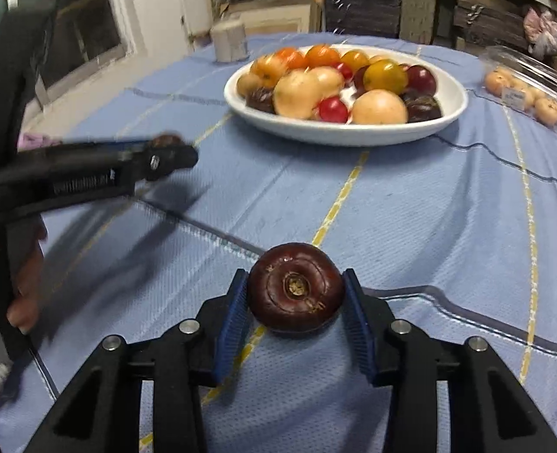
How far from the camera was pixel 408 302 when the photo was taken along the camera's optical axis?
11.5 centimetres

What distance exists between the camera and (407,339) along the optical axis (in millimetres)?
69

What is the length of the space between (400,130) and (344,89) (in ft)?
0.46

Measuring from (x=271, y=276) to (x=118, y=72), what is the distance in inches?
56.79

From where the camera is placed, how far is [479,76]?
0.31 metres

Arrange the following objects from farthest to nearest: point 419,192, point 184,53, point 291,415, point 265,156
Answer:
point 184,53 > point 265,156 > point 419,192 > point 291,415

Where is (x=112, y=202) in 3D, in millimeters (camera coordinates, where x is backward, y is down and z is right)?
(-211, -20, -153)

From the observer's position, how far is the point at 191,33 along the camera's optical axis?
3.896 ft

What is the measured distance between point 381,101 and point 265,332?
0.18 metres

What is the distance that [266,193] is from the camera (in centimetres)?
18.7

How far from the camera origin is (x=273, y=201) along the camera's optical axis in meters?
0.18

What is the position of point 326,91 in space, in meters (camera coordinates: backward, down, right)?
(-0.239, -0.135, 0.047)

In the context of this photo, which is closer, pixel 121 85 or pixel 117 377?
pixel 117 377

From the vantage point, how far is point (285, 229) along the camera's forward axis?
6.49 inches

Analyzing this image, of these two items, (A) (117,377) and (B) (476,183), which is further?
(B) (476,183)

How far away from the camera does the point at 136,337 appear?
129mm

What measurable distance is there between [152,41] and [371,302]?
156.3cm

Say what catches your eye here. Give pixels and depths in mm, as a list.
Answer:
- white oval plate [342,135]: 174 mm
- drink can [231,39]: 391 mm
